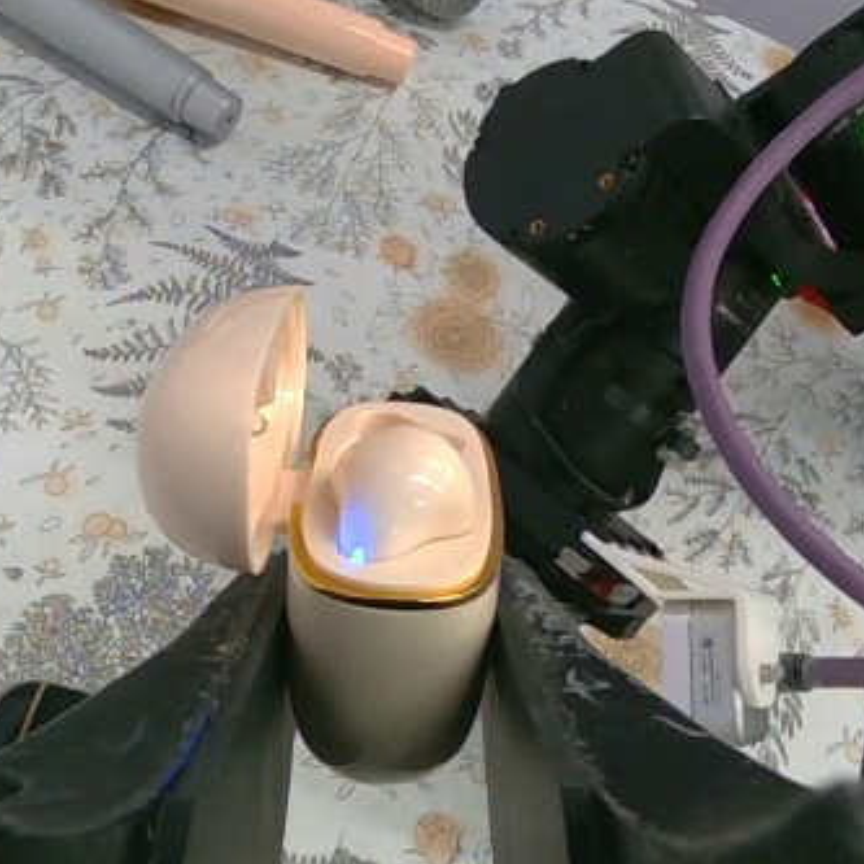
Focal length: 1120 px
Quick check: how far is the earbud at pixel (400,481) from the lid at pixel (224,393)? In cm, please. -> 2.0 cm
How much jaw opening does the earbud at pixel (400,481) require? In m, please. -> 0.014 m
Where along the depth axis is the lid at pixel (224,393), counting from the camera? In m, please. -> 0.115 m
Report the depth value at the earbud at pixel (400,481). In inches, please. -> 4.5 in
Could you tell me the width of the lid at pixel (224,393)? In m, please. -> 0.017 m
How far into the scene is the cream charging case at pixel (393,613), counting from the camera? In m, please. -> 0.109 m
